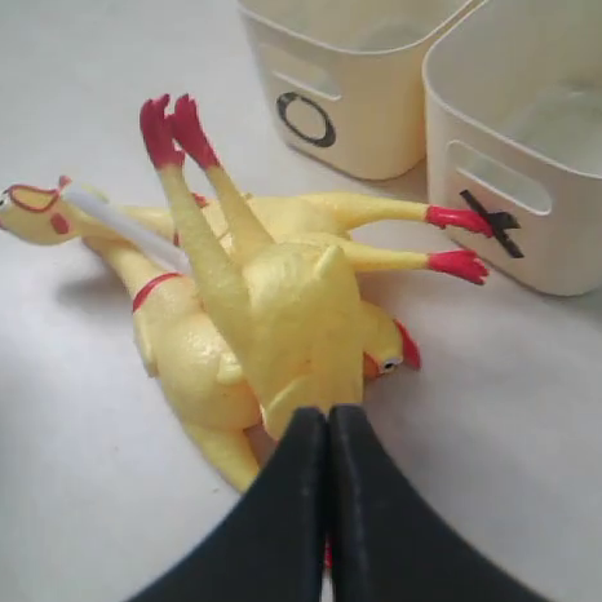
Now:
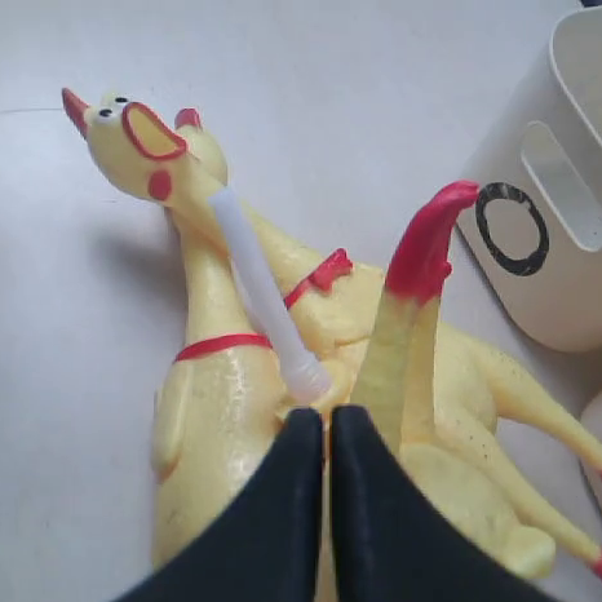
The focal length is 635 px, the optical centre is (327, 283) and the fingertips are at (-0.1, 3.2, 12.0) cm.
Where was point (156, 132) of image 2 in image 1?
[36, 194]
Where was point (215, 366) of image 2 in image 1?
[152, 300]
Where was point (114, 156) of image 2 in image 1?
[25, 226]
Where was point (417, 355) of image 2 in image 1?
[233, 207]
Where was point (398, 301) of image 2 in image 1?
[162, 170]
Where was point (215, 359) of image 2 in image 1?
[150, 297]
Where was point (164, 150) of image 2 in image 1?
[46, 201]
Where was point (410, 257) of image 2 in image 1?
[151, 145]
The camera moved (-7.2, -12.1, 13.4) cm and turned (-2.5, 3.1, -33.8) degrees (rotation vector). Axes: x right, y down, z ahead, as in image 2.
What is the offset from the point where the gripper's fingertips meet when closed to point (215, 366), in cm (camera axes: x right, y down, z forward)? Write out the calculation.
In image 1: (152, 300)
Lens distortion: small
Corrected for the turn = (152, 300) rotated by (2.5, -3.1, 33.8) degrees = (144, 162)
Parallax in y = 162 - 366 = -204 px
Pixels from centre = 162 - 283 = -121 px
Depth = (focal length * move down - pixels from centre * move ahead) / parallax = (635 * (-12.1) - (-121) * 13.4) / (-204) = (-7683.5 - (-1621.4)) / (-204) = -6062.1 / (-204) = 29.7 cm
Right of the camera = (x - centre x) * depth / focal length = (215 - 327) * 29.7 / 635 = -5.2 cm
Down from the camera = (y - centre y) * depth / focal length = (366 - 283) * 29.7 / 635 = 3.9 cm
From the fingertips = (right, down, depth) - fingertips = (-5.2, 3.9, 29.7) - (-0.1, 3.2, 12.0) = (-5.1, 0.7, 17.7) cm
Is that point where the fingertips would close? no
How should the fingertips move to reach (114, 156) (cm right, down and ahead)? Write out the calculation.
In image 1: (25, 226)
Lens distortion: small
Corrected for the turn = (25, 226) rotated by (2.5, -3.1, 33.8) degrees = (75, 23)
Parallax in y = 23 - 156 = -133 px
Pixels from centre = 23 - 283 = -260 px
Depth = (focal length * move down - pixels from centre * move ahead) / parallax = (635 * (-12.1) - (-260) * 13.4) / (-133) = (-7683.5 - (-3484)) / (-133) = -4199.5 / (-133) = 31.6 cm
Right of the camera = (x - centre x) * depth / focal length = (114 - 327) * 31.6 / 635 = -10.6 cm
Down from the camera = (y - centre y) * depth / focal length = (156 - 283) * 31.6 / 635 = -6.3 cm
From the fingertips = (right, down, depth) - fingertips = (-10.6, -6.3, 31.6) - (-0.1, 3.2, 12.0) = (-10.5, -9.5, 19.6) cm
Is that point where the fingertips would close? no
